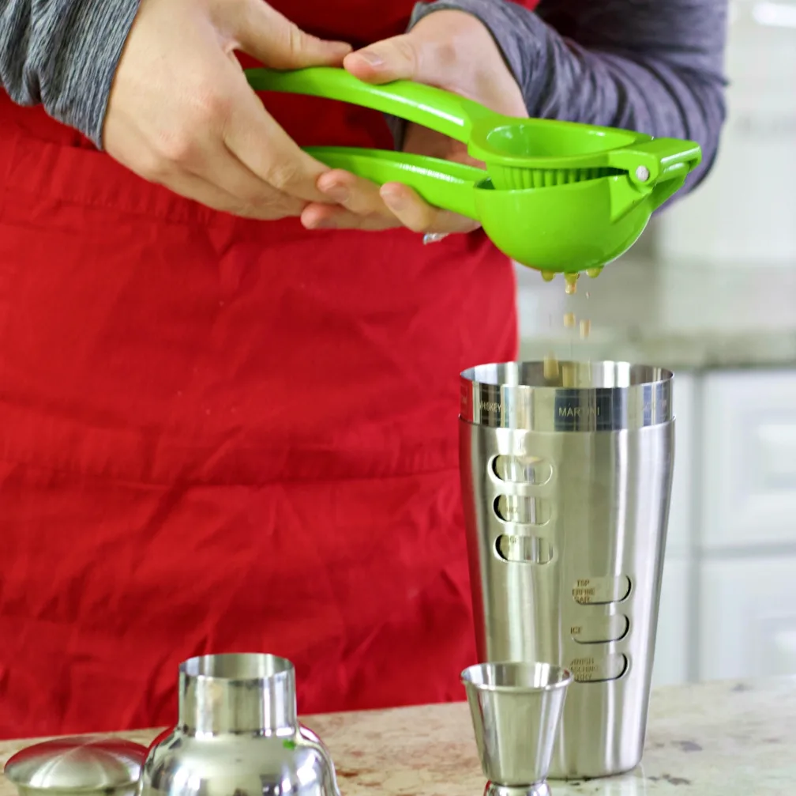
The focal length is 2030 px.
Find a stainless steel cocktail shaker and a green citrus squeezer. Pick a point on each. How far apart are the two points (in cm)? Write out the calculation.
Stainless steel cocktail shaker: at (572, 537), depth ≈ 86.4 cm
Green citrus squeezer: at (523, 172), depth ≈ 83.3 cm
Gap across the image ≈ 15.3 cm
Depth gap = 86.4 - 83.3 = 3.1 cm
Total distance = √(gap across the image² + depth gap²) = √(15.3² + 3.1²) = 15.6 cm
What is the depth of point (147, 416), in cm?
104.9
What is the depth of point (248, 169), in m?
0.935
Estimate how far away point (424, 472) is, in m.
1.092
